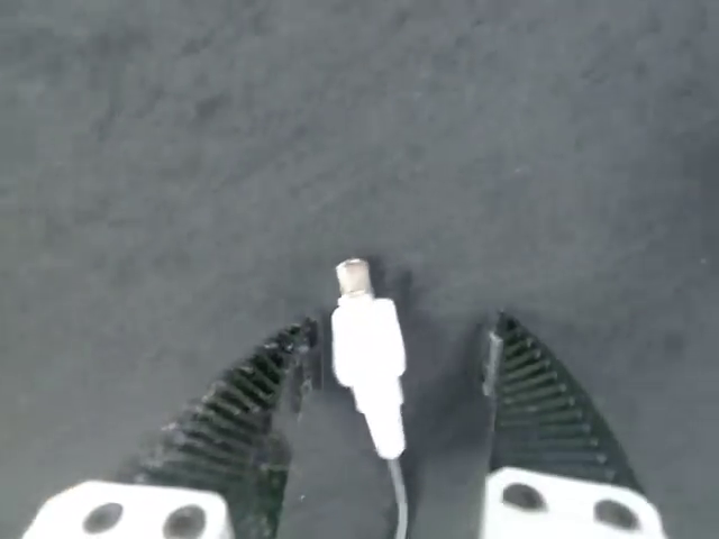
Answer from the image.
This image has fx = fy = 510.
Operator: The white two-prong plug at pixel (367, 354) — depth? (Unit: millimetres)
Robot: Depth: 111 mm.
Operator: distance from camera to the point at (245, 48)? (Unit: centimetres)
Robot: Close to 9.9 cm.
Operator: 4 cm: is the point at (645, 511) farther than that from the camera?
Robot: Yes.
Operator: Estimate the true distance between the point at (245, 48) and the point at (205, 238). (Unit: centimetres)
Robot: The distance is about 4.1 cm.
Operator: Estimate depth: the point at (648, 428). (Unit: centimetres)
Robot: Close to 14.5 cm.
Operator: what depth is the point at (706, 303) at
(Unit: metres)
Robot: I'd say 0.128 m.
